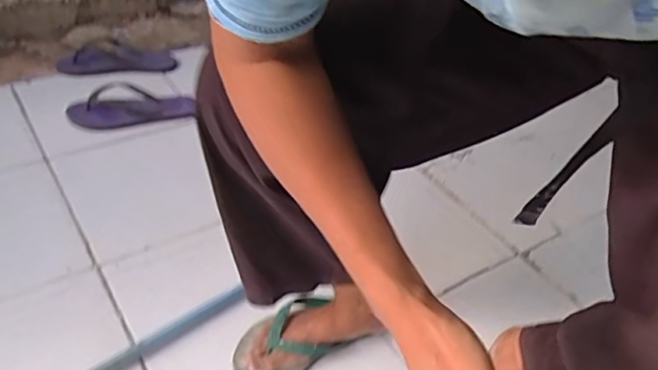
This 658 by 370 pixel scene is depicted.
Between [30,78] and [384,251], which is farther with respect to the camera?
[30,78]

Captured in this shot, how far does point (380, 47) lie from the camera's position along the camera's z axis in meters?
0.45

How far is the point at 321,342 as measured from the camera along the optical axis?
0.69 meters

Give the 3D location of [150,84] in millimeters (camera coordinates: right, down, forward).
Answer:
(-411, -225, 1246)

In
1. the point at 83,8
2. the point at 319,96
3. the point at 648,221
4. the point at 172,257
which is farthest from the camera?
the point at 83,8

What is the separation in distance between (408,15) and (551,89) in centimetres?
17.5

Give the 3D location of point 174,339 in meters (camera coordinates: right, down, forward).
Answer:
(-0.219, 0.220, 0.722)

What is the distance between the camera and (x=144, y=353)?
702 millimetres

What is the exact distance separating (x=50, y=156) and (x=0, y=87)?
30.6 cm

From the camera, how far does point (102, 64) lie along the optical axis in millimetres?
1324

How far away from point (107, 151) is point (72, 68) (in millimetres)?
377

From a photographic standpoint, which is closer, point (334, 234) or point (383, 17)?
point (334, 234)

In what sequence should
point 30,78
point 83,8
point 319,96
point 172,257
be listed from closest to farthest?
point 319,96
point 172,257
point 30,78
point 83,8

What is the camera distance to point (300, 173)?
0.33 meters

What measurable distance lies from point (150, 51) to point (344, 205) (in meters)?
1.23

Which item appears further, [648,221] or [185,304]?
[185,304]

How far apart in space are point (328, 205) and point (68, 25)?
4.880ft

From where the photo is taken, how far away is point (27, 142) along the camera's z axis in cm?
116.5

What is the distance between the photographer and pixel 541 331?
575 millimetres

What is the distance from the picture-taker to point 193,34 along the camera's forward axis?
1.51 meters

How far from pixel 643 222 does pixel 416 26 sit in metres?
0.25

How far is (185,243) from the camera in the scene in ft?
2.92

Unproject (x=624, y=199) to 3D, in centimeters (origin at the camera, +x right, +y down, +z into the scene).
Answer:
(25.3, 1.4, 45.0)
